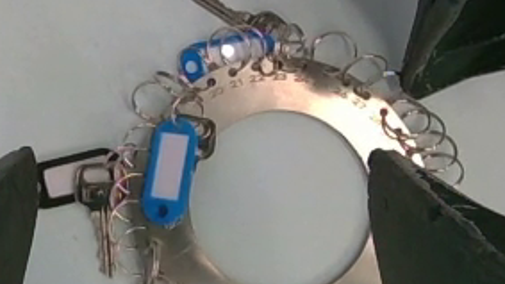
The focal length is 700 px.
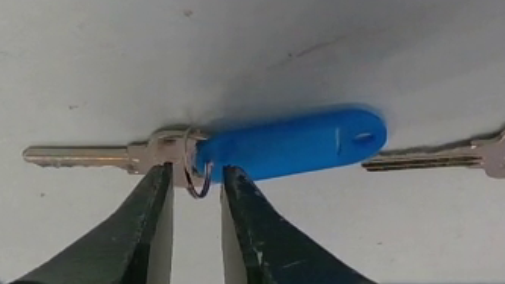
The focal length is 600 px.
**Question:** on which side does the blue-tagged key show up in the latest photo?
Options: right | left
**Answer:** right

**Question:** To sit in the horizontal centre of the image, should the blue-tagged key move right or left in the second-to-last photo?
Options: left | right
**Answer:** right

